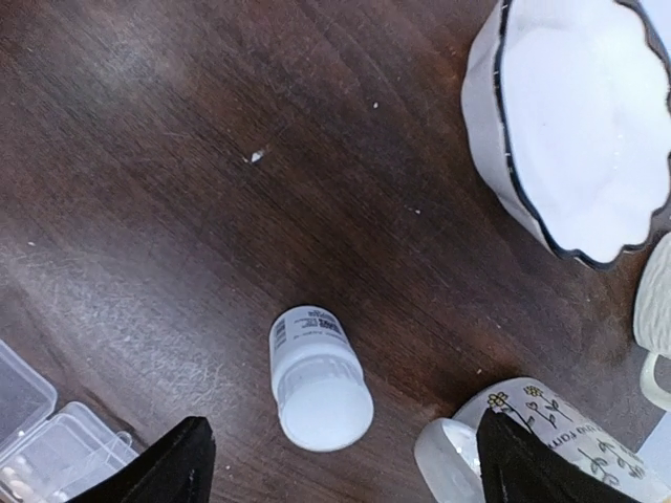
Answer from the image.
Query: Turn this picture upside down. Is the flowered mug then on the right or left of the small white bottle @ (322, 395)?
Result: left
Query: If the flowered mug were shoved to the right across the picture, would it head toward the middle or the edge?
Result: the edge
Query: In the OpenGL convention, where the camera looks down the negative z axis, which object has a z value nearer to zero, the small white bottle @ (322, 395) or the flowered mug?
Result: the small white bottle
